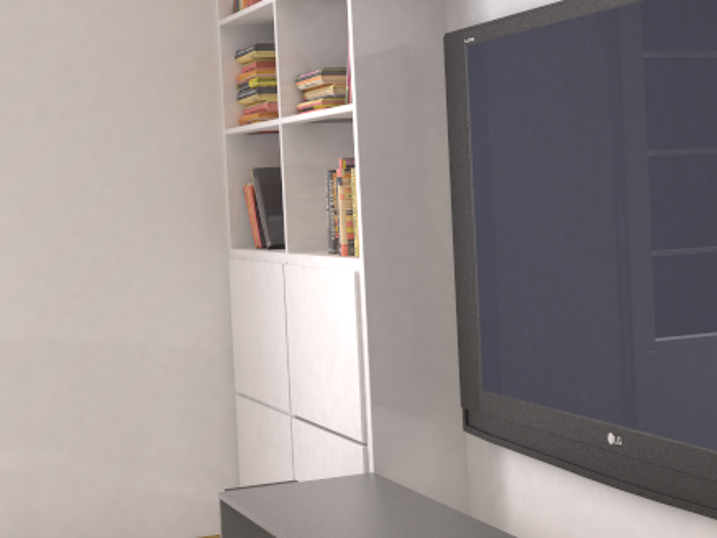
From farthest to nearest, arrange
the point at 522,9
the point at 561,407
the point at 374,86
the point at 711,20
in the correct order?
the point at 374,86, the point at 522,9, the point at 561,407, the point at 711,20

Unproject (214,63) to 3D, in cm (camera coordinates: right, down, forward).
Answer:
(-51, -74, 519)

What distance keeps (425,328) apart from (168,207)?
57.2 inches

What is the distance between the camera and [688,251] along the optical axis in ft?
9.31

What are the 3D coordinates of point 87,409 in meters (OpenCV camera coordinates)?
(-0.93, 0.48, 5.08)

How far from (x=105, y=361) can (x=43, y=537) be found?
24.7 inches

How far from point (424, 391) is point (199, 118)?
1.62 metres

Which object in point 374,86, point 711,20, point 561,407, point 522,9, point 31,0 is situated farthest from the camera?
point 31,0

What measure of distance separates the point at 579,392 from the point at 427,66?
1154mm

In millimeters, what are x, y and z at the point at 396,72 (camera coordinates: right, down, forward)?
(104, -540, 3985)

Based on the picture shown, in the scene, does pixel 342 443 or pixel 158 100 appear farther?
pixel 158 100

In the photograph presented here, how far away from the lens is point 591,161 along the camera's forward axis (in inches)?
125

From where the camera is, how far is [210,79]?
519cm

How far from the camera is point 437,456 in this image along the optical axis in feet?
13.3

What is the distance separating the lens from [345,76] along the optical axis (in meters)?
4.38

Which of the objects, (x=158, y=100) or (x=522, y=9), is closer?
(x=522, y=9)

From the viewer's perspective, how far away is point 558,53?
10.7 ft

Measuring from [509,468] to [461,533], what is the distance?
0.63 meters

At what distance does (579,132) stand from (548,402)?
663 mm

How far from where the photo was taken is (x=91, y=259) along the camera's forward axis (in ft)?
16.6

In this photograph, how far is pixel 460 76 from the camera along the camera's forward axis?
3775 millimetres

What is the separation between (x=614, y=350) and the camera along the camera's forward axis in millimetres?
3135

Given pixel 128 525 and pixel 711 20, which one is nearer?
pixel 711 20
